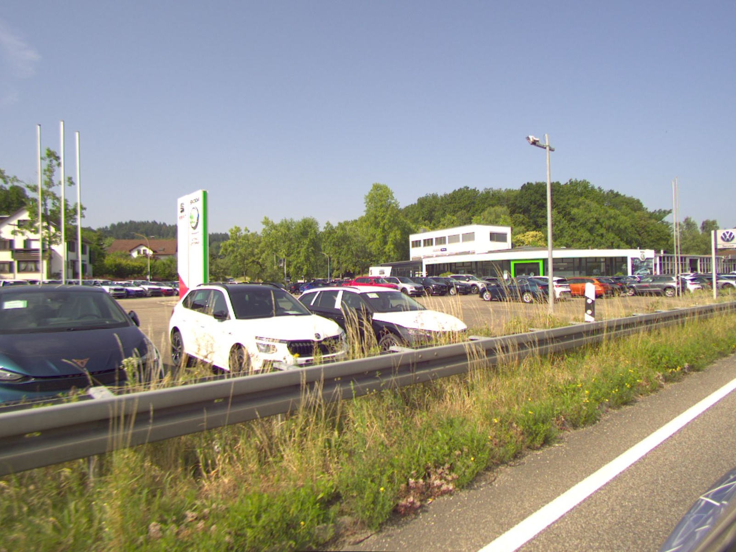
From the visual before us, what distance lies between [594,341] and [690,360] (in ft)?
5.43

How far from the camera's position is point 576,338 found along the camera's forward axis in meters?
6.36

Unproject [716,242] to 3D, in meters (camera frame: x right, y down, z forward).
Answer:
(23.38, -2.20, 31.85)

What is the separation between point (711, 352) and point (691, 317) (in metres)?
1.30

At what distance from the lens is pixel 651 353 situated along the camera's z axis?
6.46 metres

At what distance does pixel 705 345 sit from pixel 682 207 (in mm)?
28606

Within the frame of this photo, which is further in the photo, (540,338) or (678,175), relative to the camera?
(678,175)

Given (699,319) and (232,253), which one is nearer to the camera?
(699,319)

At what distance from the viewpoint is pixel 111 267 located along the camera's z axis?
209ft

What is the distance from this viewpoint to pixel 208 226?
2411cm

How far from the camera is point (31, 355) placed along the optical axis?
4.21m

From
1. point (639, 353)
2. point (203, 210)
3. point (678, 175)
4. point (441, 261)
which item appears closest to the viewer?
point (639, 353)

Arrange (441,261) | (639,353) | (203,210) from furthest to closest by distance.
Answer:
(441,261), (203,210), (639,353)

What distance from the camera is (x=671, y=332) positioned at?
815cm

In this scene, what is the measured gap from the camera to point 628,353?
6.91 meters

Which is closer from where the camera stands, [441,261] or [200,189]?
[200,189]

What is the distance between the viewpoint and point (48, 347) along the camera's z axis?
4355 millimetres

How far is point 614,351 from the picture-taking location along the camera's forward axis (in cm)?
713

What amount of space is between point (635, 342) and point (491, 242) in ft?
247

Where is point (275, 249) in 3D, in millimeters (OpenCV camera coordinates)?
(-14855, -4200, 72494)

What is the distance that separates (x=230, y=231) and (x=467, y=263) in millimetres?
38518

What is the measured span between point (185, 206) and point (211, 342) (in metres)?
20.7

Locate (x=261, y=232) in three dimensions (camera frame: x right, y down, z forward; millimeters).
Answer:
(-17092, -6723, 72406)
